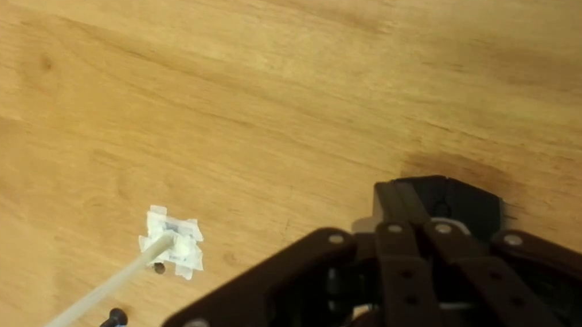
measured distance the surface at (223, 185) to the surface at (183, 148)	3.4 centimeters
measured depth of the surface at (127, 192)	28.9 centimeters
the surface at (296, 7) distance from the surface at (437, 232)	14.7 centimeters
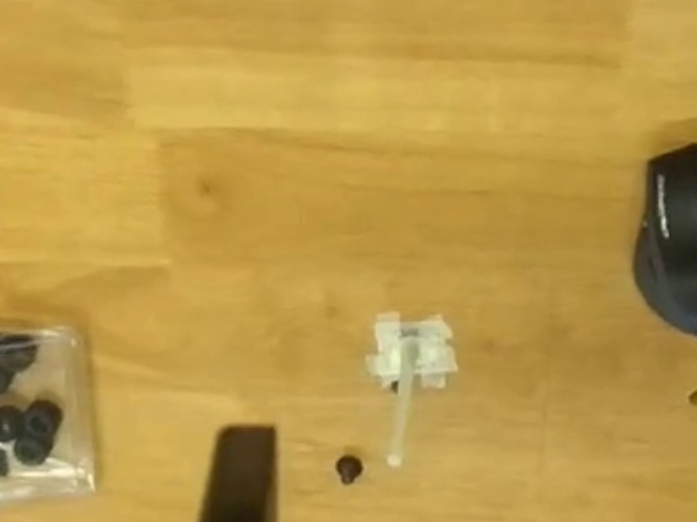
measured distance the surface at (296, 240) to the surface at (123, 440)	16.6 centimeters
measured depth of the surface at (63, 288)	70.6 centimeters
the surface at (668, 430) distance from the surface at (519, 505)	9.5 centimeters
